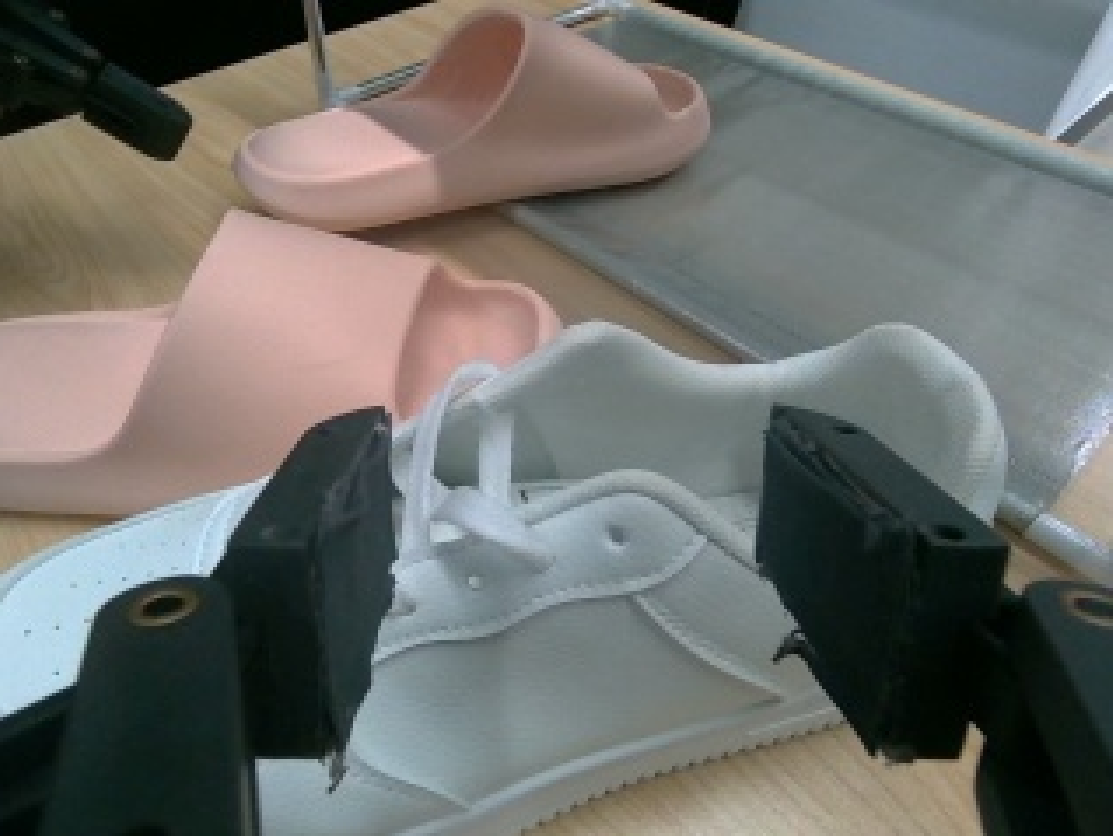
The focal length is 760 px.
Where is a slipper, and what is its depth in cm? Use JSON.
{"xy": [526, 117], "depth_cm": 37.1}
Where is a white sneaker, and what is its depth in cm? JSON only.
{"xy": [582, 627], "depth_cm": 16.0}
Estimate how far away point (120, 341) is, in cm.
30.0
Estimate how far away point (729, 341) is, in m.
0.328
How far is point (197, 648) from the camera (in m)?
0.061
